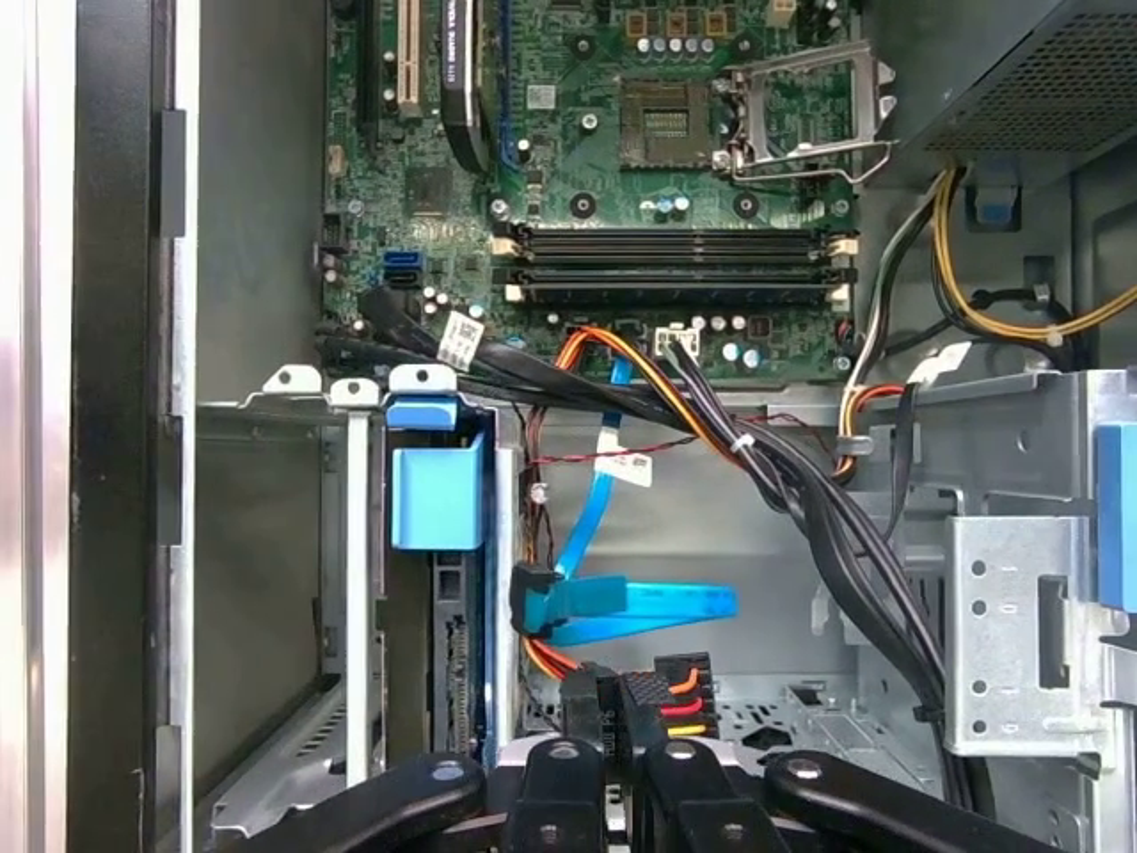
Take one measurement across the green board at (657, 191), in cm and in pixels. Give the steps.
Actual size: about 24.1 cm
Endpoints: (327, 186), (851, 195)
Apparent size = sqrt((851 - 327)^2 + (195 - 186)^2) = 524 px
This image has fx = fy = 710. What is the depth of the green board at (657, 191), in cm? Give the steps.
Depth = focal length * actual size / apparent size = 710 * 24.1 / 524 = 32.7 cm
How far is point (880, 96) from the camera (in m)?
0.297
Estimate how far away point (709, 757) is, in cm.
11.1
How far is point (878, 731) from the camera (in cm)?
29.1
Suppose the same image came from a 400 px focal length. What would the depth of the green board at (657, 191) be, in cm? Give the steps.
Depth = focal length * actual size / apparent size = 400 * 24.1 / 524 = 18.4 cm
